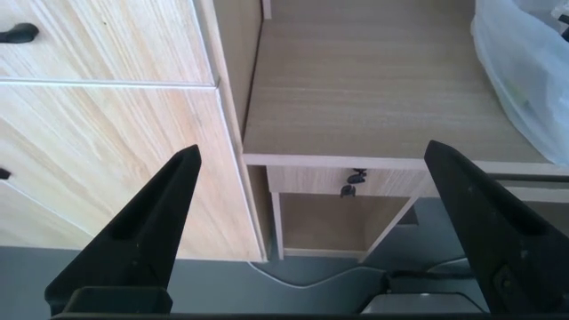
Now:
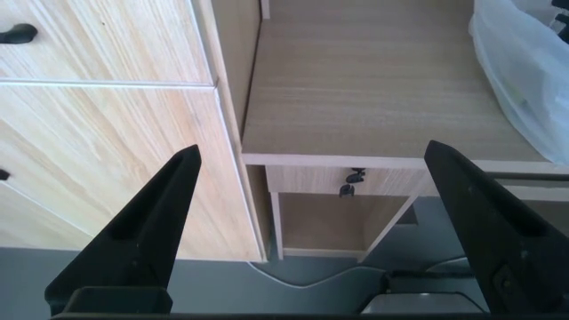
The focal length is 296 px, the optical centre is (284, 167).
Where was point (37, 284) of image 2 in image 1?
[38, 284]
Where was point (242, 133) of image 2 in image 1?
[243, 134]
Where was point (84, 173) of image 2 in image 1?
[85, 173]
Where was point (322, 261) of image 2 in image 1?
[322, 262]
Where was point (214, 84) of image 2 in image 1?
[216, 85]
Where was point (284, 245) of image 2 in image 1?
[285, 245]
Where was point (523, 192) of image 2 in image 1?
[524, 193]
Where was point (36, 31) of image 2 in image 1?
[37, 30]
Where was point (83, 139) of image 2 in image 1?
[84, 138]
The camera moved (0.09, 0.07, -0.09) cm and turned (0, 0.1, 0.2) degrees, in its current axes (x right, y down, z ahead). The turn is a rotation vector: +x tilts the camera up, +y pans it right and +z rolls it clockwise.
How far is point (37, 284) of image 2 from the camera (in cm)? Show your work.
Same point in image 1: (38, 284)
Lens distortion: small
With the camera's turn undone = (38, 284) rotated by (0, -0.1, -0.2) degrees = (38, 285)
Parallax in x = 38 - 37 = 1 px, too small to triangulate
Estimated depth ~ 104.1 cm
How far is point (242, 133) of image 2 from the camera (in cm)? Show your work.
Same point in image 1: (243, 134)
Lens distortion: small
With the camera's turn undone = (243, 134) rotated by (0, -0.1, -0.2) degrees = (242, 134)
Parallax in y = 134 - 133 = 1 px, too small to triangulate
Estimated depth ~ 43.7 cm
